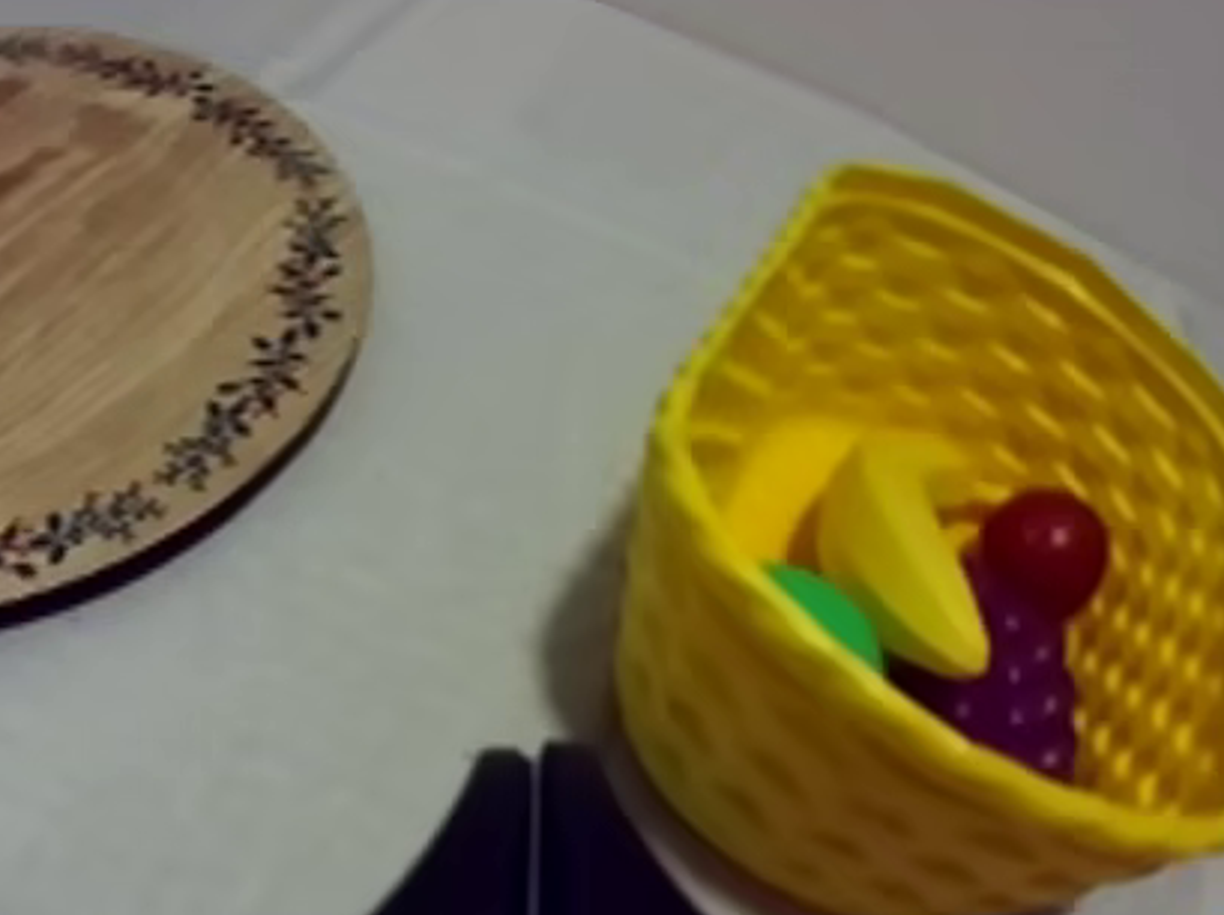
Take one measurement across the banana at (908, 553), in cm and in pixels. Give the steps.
Physical size: about 3.9 cm
Edge pixels: (820, 567), (956, 546)
Size in the image = sqrt((956 - 820)^2 + (567 - 546)^2) = 138 px
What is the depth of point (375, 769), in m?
0.285
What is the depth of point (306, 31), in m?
0.493
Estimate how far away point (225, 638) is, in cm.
29.5
